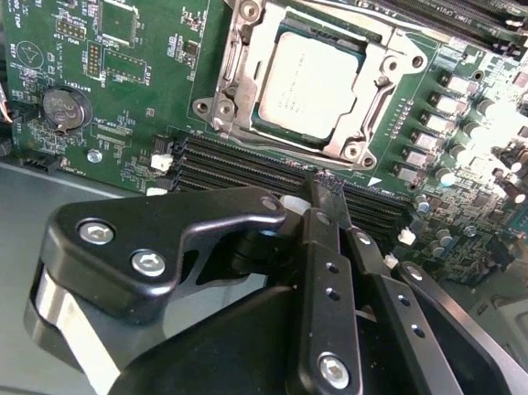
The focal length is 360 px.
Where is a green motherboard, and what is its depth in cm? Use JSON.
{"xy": [137, 82], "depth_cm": 18.1}
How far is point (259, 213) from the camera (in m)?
0.106
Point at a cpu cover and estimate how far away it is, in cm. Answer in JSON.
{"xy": [362, 150], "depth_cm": 19.4}
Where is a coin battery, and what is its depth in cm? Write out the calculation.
Pixel: (63, 107)
Edges: (43, 113), (88, 102)
Span in the image = √((88 - 43)² + (113 - 102)²) = 46 px
Physical span ≈ 2.4 cm
Distance from the camera = focal length · physical span / span in the image = 360 · 2.4 / 46 = 18.8 cm
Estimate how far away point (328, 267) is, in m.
0.095
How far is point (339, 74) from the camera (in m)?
0.170
